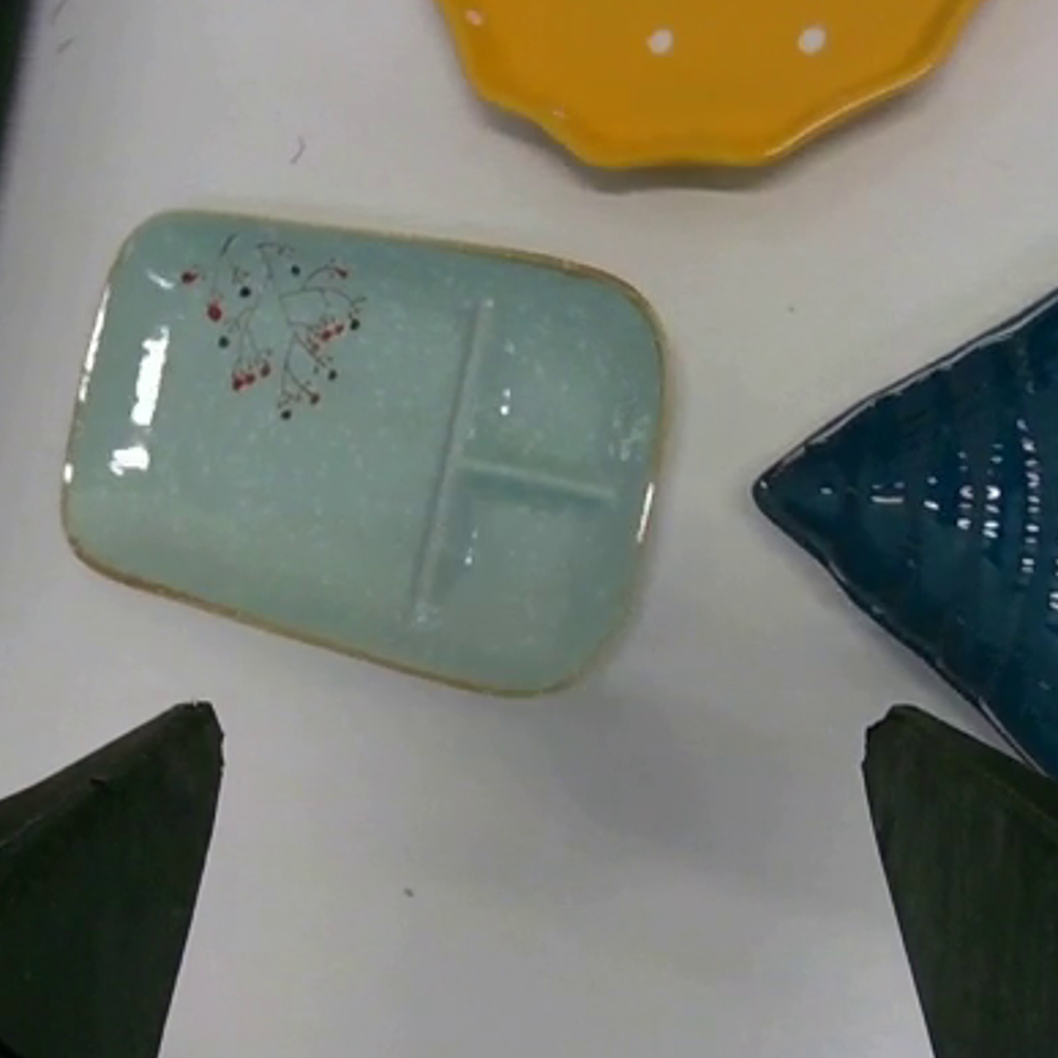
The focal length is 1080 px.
Operator: What's the actual width across the pale blue divided plate at (366,451)?
Robot: 139 millimeters
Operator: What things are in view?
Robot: A pale blue-green divided plate, part of a yellow dotted dish, part of a dark blue dish and two dark gripper fingers.
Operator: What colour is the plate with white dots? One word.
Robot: Yellow
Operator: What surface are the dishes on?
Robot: A plain white surface
